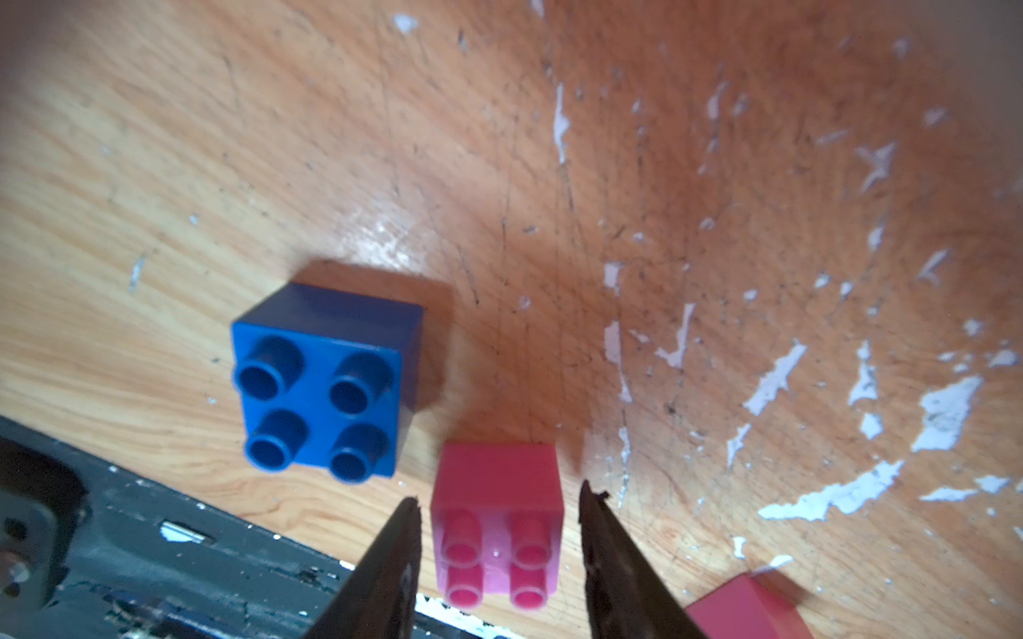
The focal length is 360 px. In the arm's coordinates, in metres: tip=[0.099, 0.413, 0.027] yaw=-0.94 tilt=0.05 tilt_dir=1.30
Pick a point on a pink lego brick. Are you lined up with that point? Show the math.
Pink lego brick: at (498, 504)
Going straight down, the gripper lands at: (504, 516)
Error right in the picture ≈ -0.001 m
Error up in the picture ≈ 0.014 m
Picture right, in the arm's axes = (cos(yaw), sin(yaw)) = (cos(-0.94), sin(-0.94)) = (0.590, -0.808)
Picture up, in the arm's axes = (-sin(yaw), cos(yaw)) = (0.808, 0.590)
Move = error right · picture right + error up · picture up = -0.001 · (0.590, -0.808) + 0.014 · (0.808, 0.590) = (0.011, 0.009) m
Target = tip + move = (0.099, 0.413) + (0.011, 0.009) = (0.110, 0.422) m
Distance to move = √(0.011² + 0.009²) = 0.014 m
Lined up (within 0.02 m)? 0.014 < 0.02, so yes
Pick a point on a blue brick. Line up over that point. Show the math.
Blue brick: at (325, 347)
Going straight down, the gripper lands at: (504, 516)
Error right in the picture ≈ -0.034 m
Error up in the picture ≈ 0.052 m
Picture right, in the arm's axes = (cos(yaw), sin(yaw)) = (cos(-0.94), sin(-0.94)) = (0.590, -0.808)
Picture up, in the arm's axes = (-sin(yaw), cos(yaw)) = (0.808, 0.590)
Move = error right · picture right + error up · picture up = -0.034 · (0.590, -0.808) + 0.052 · (0.808, 0.590) = (0.022, 0.058) m
Target = tip + move = (0.099, 0.413) + (0.022, 0.058) = (0.121, 0.471) m
Distance to move = √(0.022² + 0.058²) = 0.062 m
Lined up before moving (within 0.02 m)? 0.062 ≥ 0.02, so no
